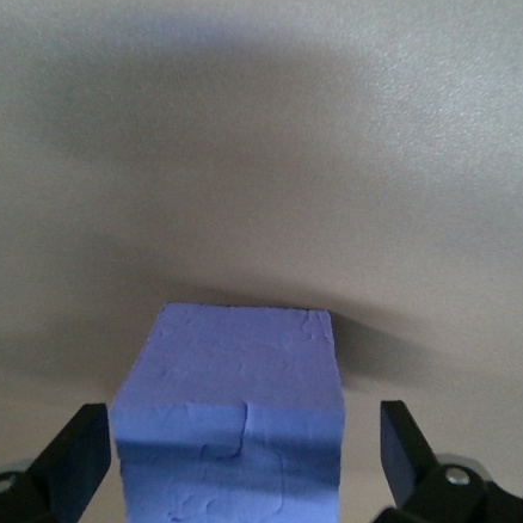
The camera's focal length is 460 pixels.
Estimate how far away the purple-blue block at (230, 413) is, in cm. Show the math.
Physical size ≈ 6.0 cm
Endpoints: (111, 413), (344, 413)
Size in pixels = 344 - 111 = 233 px
Distance from the camera = focal length · physical size / size in pixels = 460 · 6.0 / 233 = 11.8 cm
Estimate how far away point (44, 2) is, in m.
0.143
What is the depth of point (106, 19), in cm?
14.4
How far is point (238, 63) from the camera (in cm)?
14.5
